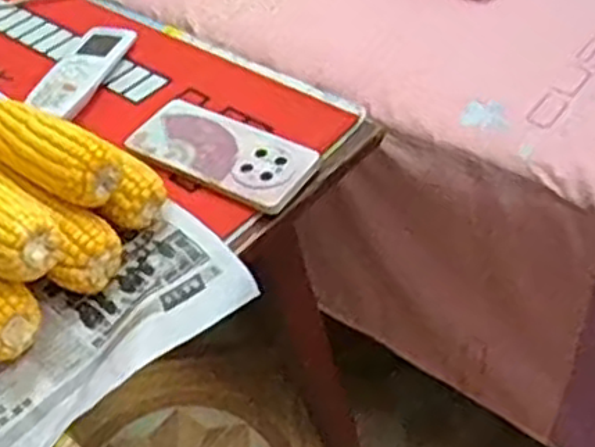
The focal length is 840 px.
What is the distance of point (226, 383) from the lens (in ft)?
4.237

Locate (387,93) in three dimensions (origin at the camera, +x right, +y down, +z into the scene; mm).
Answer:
(95, -138, 890)

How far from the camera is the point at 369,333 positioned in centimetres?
108.0

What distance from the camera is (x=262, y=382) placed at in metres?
1.291

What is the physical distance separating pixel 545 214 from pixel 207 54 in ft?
1.185

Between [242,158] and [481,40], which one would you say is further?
[481,40]

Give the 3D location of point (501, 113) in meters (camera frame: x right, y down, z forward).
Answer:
(0.208, -0.114, 0.868)

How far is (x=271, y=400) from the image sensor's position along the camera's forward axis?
49.84 inches

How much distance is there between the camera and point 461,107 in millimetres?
865

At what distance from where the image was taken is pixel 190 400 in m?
1.279

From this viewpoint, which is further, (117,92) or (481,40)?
(481,40)

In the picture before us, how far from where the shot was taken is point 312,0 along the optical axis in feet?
3.318

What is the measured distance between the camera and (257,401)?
127.0 cm

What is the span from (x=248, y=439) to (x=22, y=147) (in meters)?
0.733

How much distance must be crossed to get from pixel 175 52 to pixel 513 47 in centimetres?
37.3

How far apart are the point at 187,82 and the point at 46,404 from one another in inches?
13.82

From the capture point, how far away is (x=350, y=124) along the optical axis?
74.2 cm

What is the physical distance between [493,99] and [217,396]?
642 mm

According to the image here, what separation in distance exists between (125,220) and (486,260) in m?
0.426

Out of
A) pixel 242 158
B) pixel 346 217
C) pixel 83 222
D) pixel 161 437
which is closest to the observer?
pixel 83 222

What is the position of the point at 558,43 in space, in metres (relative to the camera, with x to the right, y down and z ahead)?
(0.289, -0.201, 0.941)

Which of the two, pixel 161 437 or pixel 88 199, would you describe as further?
pixel 161 437

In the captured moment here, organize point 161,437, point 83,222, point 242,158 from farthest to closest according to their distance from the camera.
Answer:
point 161,437, point 242,158, point 83,222
